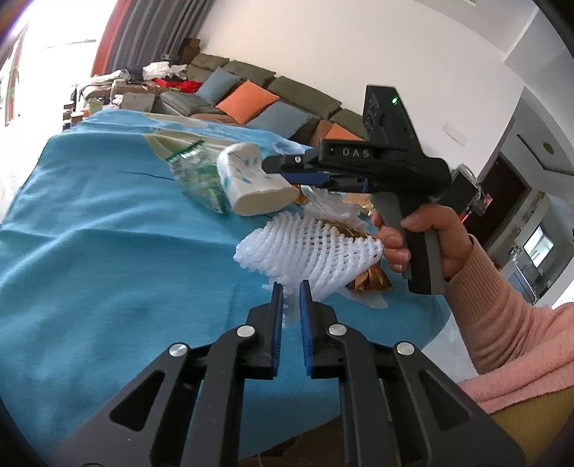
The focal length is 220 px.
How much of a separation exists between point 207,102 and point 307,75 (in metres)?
0.97

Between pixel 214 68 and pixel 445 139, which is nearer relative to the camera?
pixel 445 139

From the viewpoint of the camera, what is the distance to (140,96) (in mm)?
688

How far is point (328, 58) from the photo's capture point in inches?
61.42

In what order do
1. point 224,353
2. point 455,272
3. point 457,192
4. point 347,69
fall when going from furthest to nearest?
point 347,69
point 457,192
point 455,272
point 224,353

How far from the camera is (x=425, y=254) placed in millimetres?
187

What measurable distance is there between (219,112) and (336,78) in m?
1.07

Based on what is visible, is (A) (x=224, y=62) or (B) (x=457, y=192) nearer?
(B) (x=457, y=192)

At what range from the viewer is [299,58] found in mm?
1682

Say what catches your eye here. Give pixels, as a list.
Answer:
- clear plastic wrapper (197,180)
- blue cloth (107,234)
- white foam net (309,252)
- pink sleeve (502,309)

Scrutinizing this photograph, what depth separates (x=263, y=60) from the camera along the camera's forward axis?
1864 millimetres

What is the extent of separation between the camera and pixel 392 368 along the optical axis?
0.06 m

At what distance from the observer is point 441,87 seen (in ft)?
3.85

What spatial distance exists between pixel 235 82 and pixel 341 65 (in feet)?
3.32

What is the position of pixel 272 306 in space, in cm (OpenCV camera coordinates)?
(-0.8, 3.6, 10.4)

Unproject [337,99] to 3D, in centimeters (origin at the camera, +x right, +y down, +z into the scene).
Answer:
(42.2, -116.5, 165.4)

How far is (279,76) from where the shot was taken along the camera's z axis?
1841 mm

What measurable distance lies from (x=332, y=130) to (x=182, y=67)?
2281 mm
